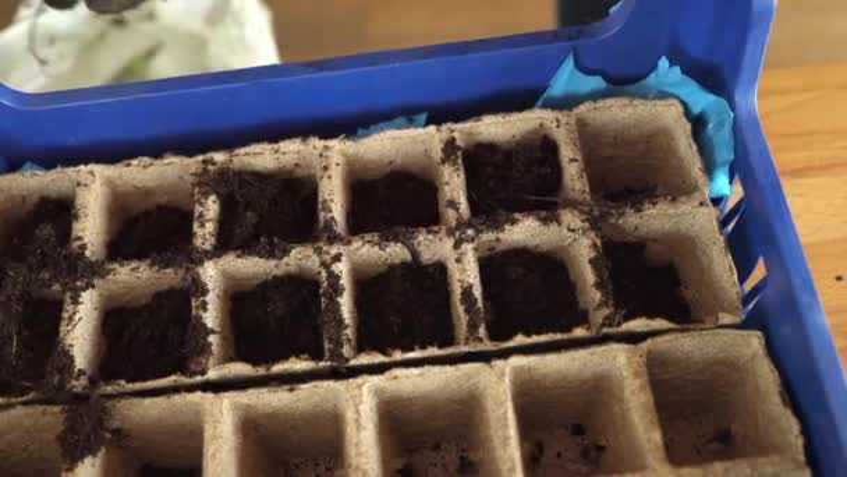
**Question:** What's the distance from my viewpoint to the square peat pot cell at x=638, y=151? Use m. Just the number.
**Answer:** 0.509

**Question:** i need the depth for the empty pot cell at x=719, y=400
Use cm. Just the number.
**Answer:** 47.6

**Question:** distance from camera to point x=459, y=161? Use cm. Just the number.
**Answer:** 48.2

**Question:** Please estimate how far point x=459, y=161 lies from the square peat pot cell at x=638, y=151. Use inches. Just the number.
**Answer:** 2.9

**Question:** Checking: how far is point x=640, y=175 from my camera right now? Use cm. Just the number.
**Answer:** 51.9

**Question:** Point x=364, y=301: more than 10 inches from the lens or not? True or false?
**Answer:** True.

